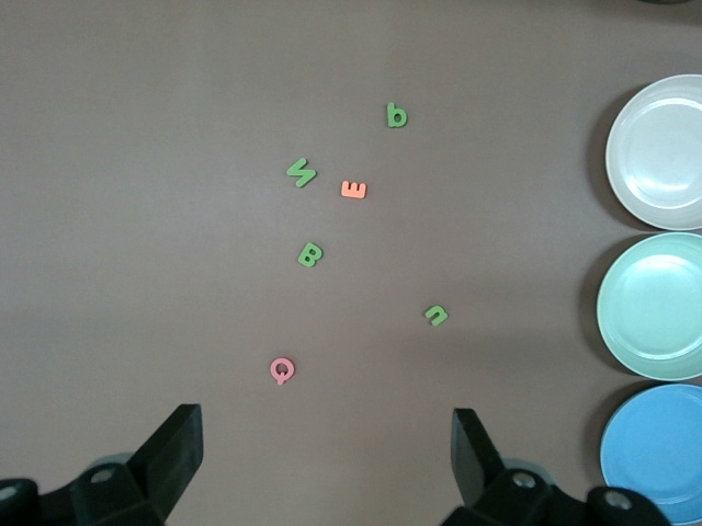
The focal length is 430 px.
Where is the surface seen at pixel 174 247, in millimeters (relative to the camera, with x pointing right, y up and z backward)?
(-254, 29, -600)

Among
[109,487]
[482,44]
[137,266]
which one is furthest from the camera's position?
[137,266]

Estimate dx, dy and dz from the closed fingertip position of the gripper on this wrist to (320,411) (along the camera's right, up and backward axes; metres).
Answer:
(-0.038, -0.144, -0.444)

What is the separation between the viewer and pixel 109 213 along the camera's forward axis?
1.967ft

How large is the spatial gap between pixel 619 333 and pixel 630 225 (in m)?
0.149

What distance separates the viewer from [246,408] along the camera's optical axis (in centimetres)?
61.2

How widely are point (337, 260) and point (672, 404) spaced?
50.1 cm

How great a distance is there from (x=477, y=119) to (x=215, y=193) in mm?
374

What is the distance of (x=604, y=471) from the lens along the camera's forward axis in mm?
577

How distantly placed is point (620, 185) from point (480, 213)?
0.184m

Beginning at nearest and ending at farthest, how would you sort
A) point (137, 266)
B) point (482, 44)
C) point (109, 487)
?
point (109, 487) < point (482, 44) < point (137, 266)

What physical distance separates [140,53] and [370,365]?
0.539 metres

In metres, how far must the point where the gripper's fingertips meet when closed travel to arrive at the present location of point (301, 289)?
0.439

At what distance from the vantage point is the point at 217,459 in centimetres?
61.9

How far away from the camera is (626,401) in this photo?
22.35 inches

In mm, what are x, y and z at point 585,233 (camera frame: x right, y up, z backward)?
(316, 46, -579)

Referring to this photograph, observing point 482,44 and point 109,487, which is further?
point 482,44

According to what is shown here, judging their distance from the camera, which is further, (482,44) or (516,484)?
(482,44)

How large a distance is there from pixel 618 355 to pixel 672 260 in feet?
0.492

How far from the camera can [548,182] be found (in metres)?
0.576

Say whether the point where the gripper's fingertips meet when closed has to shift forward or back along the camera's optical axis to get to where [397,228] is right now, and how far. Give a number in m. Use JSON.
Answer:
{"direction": "forward", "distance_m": 0.423}

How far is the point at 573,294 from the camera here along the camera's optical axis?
58.5 centimetres

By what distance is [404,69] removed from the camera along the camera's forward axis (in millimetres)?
573

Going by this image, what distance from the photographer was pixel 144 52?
1.912ft

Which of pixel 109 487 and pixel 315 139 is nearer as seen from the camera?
pixel 109 487

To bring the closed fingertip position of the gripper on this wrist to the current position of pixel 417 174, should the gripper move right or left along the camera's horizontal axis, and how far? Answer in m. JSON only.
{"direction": "right", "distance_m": 0.096}

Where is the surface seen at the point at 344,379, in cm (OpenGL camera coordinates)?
(-1.3, -15.9, -60.4)
